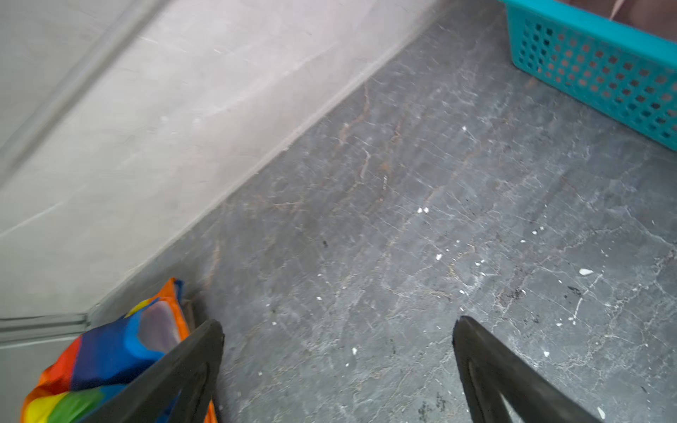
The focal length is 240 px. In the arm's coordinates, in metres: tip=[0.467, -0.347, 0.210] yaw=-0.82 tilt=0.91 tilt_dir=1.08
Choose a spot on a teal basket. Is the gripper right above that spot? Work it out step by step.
Teal basket: pixel (605, 62)
Where the gripper would land: (402, 317)
Offset right in the image ≈ 0.192 m
Offset up in the image ≈ 0.182 m
Image right, in the arm's axes = (cos(yaw), sin(yaw)) = (cos(-0.82), sin(-0.82)) = (0.682, -0.731)
Image up, in the arm's axes = (-sin(yaw), cos(yaw)) = (0.731, 0.682)
Move = offset right · image right + offset up · image up = 0.192 · (0.682, -0.731) + 0.182 · (0.731, 0.682) = (0.264, -0.016) m
New position = tip + move = (0.467, -0.347) + (0.264, -0.016) = (0.731, -0.363) m
Length of the move = √(0.264² + (-0.016)²) = 0.264 m
Lined up (within 0.02 m)? 0.264 ≥ 0.02, so no
